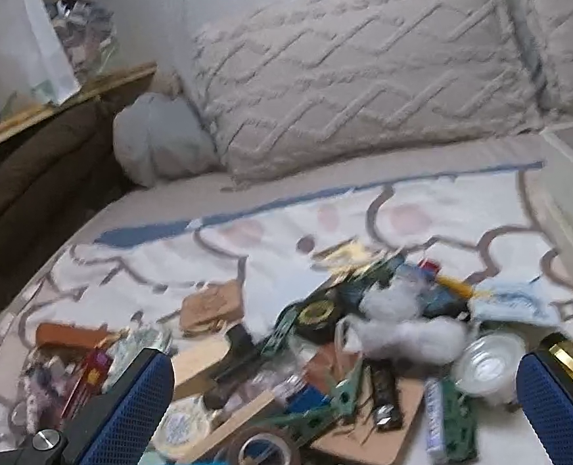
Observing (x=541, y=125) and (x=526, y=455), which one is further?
(x=541, y=125)

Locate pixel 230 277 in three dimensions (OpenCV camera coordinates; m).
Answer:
(-0.069, 0.055, 0.495)

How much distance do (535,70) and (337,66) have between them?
16.35 inches

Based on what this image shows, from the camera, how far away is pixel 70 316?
0.519m

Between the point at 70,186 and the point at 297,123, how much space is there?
524 millimetres

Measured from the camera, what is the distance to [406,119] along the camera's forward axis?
0.720 m

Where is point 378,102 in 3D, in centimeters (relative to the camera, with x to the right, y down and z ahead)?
(16.8, -24.7, 72.4)

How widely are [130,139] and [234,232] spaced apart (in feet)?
1.706

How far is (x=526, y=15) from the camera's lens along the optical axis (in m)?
0.632

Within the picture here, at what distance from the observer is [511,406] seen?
8.71 inches

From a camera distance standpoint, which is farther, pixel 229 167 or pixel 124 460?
pixel 229 167

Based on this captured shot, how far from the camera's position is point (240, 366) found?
1.092 feet

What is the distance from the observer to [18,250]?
2.190 feet

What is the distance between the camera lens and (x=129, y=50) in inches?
50.97

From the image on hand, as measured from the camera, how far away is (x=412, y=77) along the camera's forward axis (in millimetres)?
698

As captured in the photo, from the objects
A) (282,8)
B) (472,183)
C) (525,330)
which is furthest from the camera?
(282,8)

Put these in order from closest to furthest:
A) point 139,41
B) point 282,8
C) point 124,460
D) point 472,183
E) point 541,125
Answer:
1. point 124,460
2. point 472,183
3. point 541,125
4. point 282,8
5. point 139,41

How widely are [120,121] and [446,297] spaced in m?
0.878

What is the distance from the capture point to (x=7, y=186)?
65.3 cm

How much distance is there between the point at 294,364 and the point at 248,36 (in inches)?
27.05

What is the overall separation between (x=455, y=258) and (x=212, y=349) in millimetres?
251

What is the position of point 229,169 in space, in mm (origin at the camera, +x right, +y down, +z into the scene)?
(-123, -134, 854)

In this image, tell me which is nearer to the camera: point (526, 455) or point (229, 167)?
point (526, 455)
